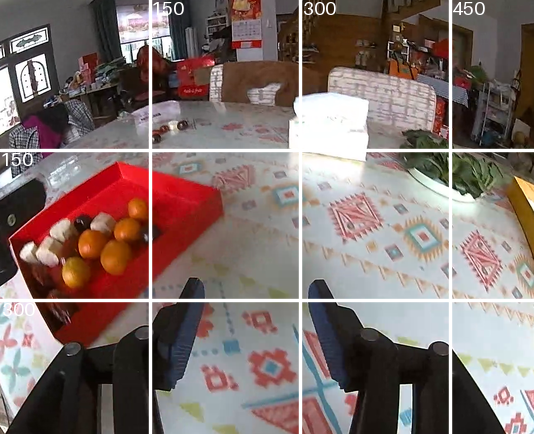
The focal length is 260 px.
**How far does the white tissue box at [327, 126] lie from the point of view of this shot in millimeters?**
It's 400 millimeters away.

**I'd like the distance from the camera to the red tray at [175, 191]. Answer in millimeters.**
That's 326 millimeters.

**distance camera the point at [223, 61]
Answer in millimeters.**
Approximately 2482 millimeters.

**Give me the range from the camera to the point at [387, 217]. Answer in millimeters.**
Close to 295 millimeters.

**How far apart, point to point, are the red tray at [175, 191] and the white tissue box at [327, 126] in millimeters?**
264 millimeters or so.

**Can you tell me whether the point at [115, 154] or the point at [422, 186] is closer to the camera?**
The closer one is the point at [422, 186].

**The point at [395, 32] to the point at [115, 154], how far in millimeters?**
approx 2938 millimeters

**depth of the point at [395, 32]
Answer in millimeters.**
It's about 1948 millimeters away.

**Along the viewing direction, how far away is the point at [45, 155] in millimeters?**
Estimated at 783 millimeters.

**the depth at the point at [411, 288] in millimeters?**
Close to 211 millimeters.

